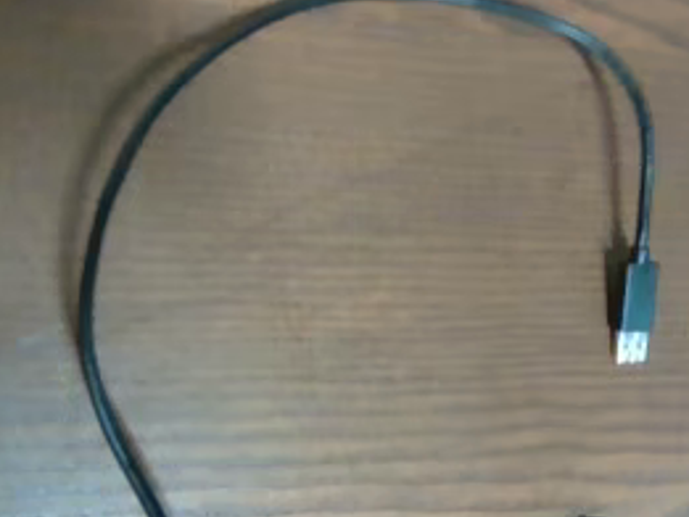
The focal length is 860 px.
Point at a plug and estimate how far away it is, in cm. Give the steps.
Location: (634, 320)
Endpoints: (630, 362), (645, 260)
Size in the image = sqrt((645 - 630)**2 + (362 - 260)**2) = 103 px
Physical size ~ 4.0 cm
Distance from the camera = focal length * physical size / size in the image = 860 * 4.0 / 103 = 33.4 cm
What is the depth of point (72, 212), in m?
0.256
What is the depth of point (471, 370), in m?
0.307
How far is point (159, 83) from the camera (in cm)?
26.9
